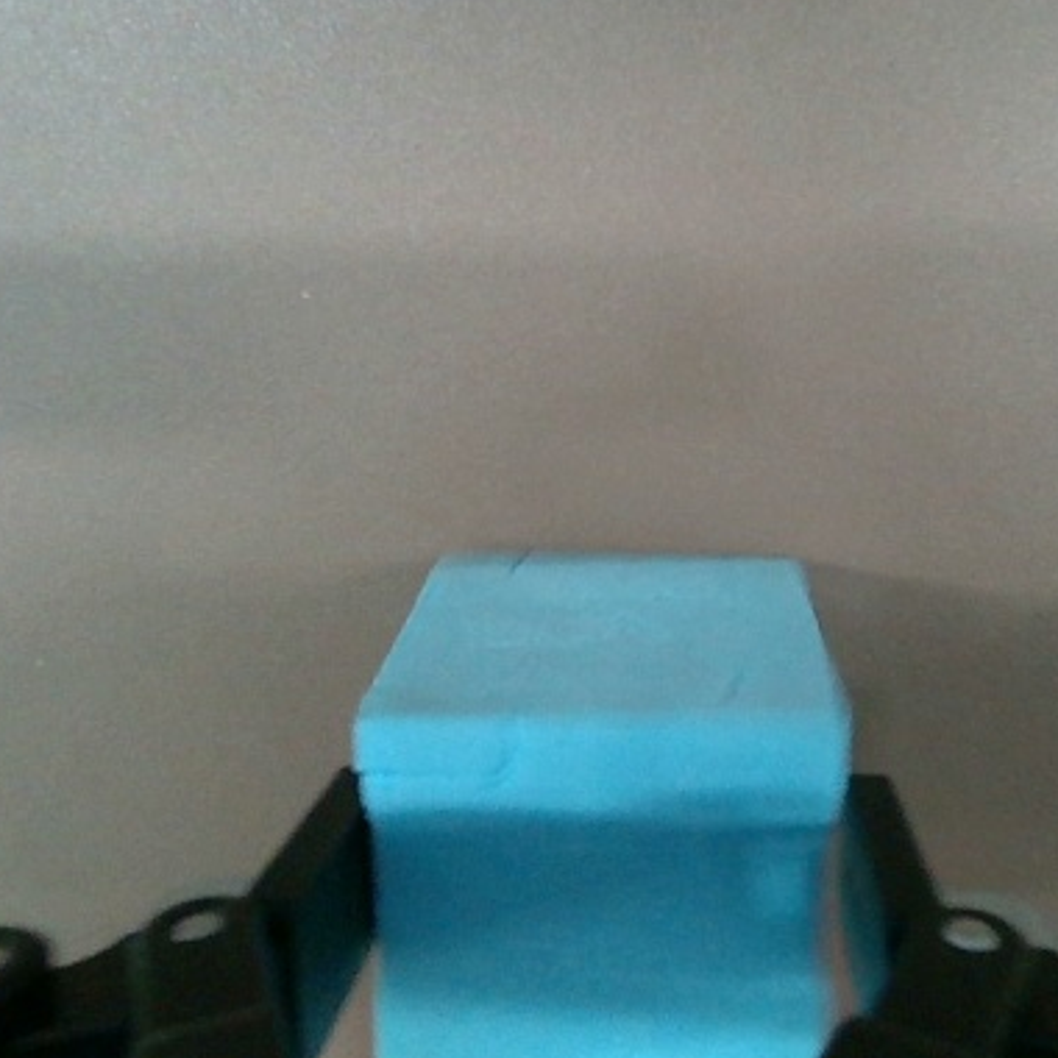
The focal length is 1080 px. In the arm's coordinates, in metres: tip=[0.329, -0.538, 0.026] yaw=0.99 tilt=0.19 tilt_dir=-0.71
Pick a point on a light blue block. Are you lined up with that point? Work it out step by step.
Light blue block: pixel (605, 725)
Spot straight below the gripper: (614, 851)
Offset right in the picture ≈ 0.002 m
Offset up in the picture ≈ 0.035 m
Picture right, in the arm's axes = (cos(yaw), sin(yaw)) = (cos(0.99), sin(0.99)) = (0.549, 0.836)
Picture up, in the arm's axes = (-sin(yaw), cos(yaw)) = (-0.836, 0.549)
Move = offset right × picture right + offset up × picture up = 0.002 × (0.549, 0.836) + 0.035 × (-0.836, 0.549) = (-0.028, 0.021) m
New position = tip + move = (0.329, -0.538) + (-0.028, 0.021) = (0.301, -0.517) m
Distance to move = √((-0.028)² + 0.021²) = 0.035 m
Lined up (within 0.02 m)? 0.035 ≥ 0.02, so no
